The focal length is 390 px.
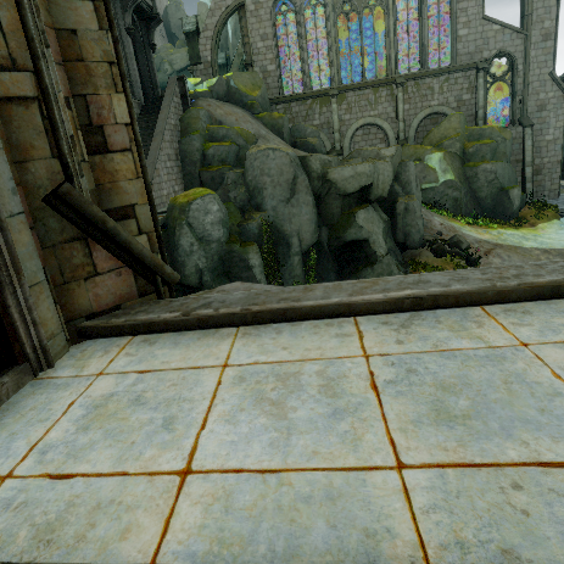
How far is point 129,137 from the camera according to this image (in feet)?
21.1

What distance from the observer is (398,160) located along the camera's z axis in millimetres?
22025

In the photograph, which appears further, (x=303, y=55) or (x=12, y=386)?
(x=303, y=55)

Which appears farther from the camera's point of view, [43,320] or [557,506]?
[43,320]

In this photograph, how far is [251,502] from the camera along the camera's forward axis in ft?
7.21

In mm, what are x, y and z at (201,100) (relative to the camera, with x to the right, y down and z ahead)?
(-5397, -12024, 25300)

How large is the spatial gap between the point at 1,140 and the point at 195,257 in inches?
493

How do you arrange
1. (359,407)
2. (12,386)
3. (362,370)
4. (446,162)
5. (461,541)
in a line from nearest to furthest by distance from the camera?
(461,541), (359,407), (362,370), (12,386), (446,162)

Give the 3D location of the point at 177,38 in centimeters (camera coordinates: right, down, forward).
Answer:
(-1642, -3784, 5894)

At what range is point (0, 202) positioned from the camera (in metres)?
3.57

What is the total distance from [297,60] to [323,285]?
67054 mm

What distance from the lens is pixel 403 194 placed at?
22.0 metres

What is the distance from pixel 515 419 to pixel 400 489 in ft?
3.21

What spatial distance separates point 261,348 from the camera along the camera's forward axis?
12.9 ft

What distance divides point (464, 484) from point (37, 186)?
4.61m

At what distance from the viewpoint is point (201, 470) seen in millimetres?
2454

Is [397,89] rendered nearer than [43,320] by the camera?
No

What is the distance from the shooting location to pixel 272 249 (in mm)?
18356

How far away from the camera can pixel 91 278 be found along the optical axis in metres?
4.58

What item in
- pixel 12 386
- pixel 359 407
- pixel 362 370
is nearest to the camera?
pixel 359 407

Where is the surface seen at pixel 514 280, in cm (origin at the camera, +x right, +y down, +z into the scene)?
(237, -2, 421)

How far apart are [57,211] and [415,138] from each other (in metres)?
31.8

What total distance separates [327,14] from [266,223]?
20614mm
